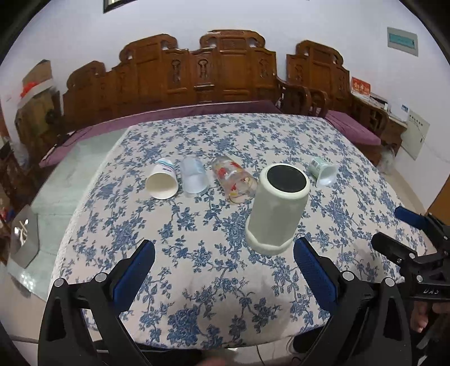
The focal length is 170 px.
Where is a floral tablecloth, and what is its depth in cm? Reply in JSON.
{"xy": [197, 281], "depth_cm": 24.3}
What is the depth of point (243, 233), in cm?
30.7
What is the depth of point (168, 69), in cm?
108.6
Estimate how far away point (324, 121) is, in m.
0.733
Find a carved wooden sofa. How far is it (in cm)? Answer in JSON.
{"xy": [214, 70], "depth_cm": 112.6}
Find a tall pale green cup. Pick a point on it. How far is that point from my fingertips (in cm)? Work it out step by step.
Where the fingertips would meet: pixel (224, 236), depth ≈ 13.1 cm
Tall pale green cup: pixel (277, 207), depth ≈ 20.2 cm
Forward = object depth − fingertip depth = 20.2 − 13.1 = 7.1 cm
Right of the fingertips ≈ 6.4 cm
Down from the fingertips ≈ -1.6 cm
Straight-line distance = √(forward² + right² + down²) = √(7.1² + 6.4² + (-1.6)²) = 9.7 cm
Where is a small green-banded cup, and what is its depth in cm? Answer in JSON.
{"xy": [323, 170], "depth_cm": 36.7}
